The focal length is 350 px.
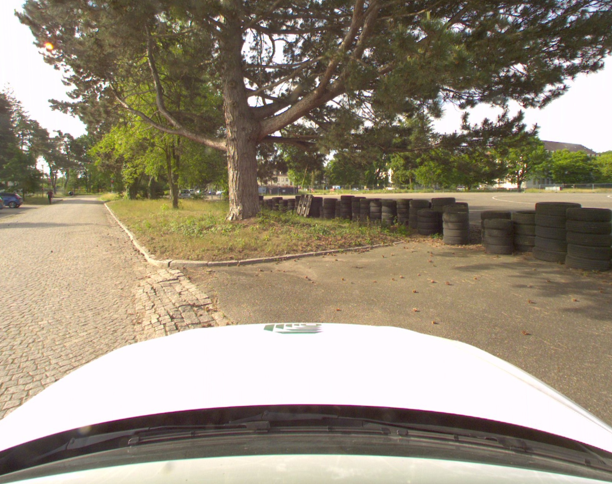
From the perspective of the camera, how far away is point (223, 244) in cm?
799

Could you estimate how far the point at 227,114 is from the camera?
10557mm

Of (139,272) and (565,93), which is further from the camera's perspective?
(565,93)

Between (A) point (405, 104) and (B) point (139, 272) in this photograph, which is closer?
(A) point (405, 104)

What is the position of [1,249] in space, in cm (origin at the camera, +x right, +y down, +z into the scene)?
(-821, 21, 927)

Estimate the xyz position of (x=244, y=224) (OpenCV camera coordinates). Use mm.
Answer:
(-1782, -507, 10162)

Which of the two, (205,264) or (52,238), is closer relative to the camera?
(205,264)

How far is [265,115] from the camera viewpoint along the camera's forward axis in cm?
1194

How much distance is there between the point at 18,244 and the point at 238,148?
7.01 metres

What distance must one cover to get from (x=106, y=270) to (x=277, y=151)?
1140cm

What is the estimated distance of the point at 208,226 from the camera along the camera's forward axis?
10466 millimetres

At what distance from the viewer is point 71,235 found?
39.2ft

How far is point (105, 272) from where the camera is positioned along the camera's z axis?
6.68 meters

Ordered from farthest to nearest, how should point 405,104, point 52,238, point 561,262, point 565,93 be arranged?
1. point 52,238
2. point 565,93
3. point 561,262
4. point 405,104

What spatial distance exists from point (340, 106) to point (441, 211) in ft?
18.7

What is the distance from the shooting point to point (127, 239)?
37.6 ft

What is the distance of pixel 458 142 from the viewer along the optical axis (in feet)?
35.8

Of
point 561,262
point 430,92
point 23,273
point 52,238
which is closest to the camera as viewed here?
point 430,92

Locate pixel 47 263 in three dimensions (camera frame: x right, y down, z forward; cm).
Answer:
(-559, 45, 751)

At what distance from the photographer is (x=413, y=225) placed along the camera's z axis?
12760mm

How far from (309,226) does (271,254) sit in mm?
3653

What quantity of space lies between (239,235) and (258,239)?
1.75 ft

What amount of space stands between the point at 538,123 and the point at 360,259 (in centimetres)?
699
